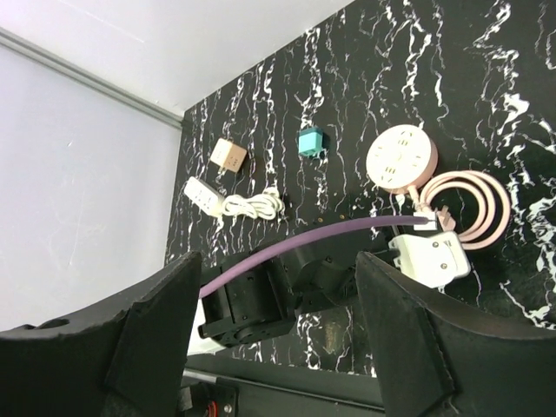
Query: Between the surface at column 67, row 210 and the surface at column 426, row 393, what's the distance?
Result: It comes to 95.0 cm.
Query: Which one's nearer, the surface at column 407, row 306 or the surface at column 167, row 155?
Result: The surface at column 407, row 306, I think.
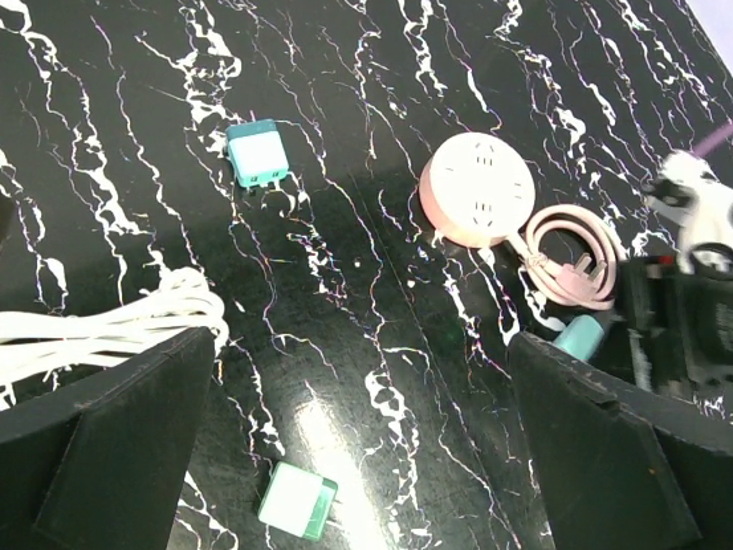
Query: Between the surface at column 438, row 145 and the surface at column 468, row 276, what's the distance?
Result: It comes to 12.9 cm.
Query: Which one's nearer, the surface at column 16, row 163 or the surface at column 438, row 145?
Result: The surface at column 16, row 163, I think.
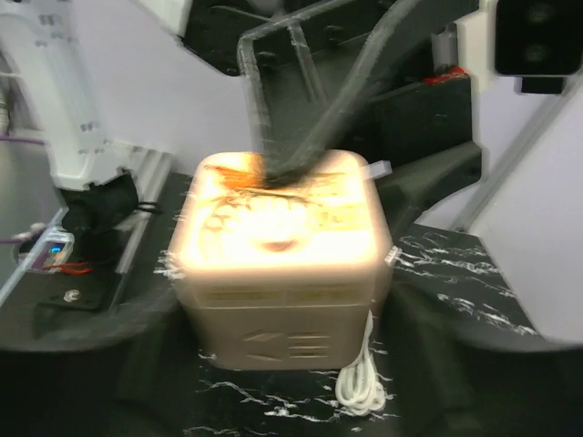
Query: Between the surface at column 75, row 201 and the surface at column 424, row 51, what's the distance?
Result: It comes to 41.2 cm.
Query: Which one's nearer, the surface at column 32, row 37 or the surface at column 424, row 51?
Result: The surface at column 424, row 51, I think.
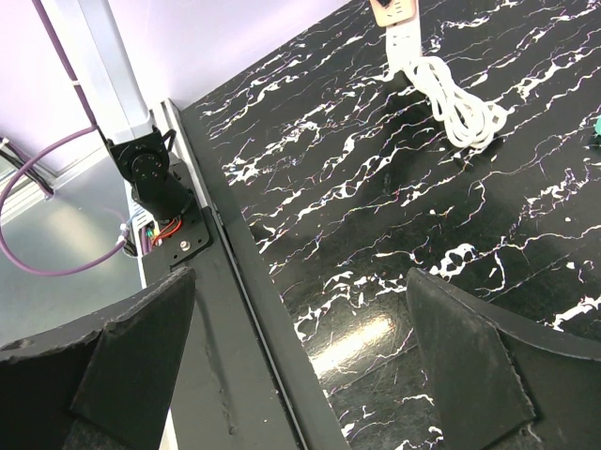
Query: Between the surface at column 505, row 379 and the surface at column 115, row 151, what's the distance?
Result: It comes to 45.9 cm.
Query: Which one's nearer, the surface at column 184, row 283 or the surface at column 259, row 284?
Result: The surface at column 184, row 283, I think.
